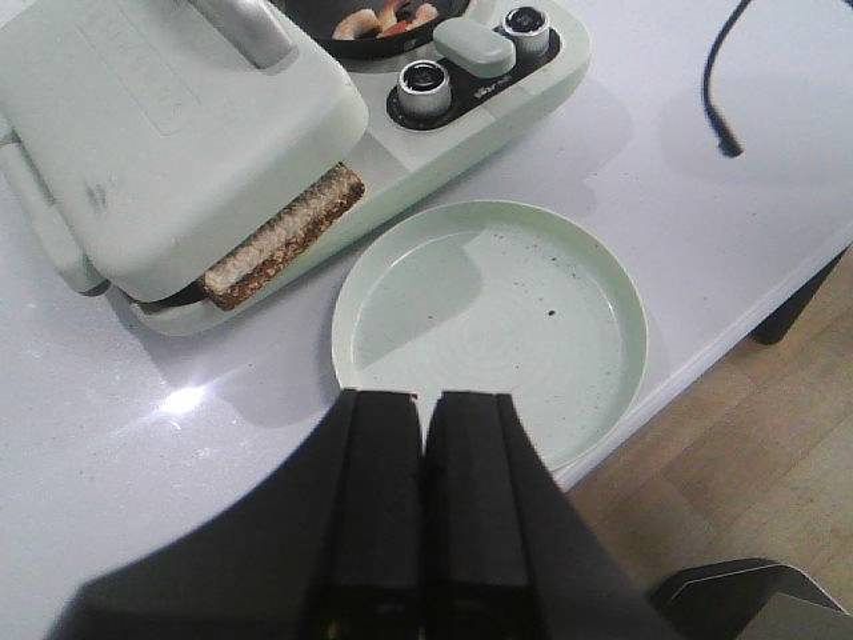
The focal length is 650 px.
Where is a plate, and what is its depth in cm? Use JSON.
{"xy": [489, 296], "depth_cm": 41.1}
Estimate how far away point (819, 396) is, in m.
1.146
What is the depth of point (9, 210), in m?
0.482
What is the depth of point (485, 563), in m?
0.072
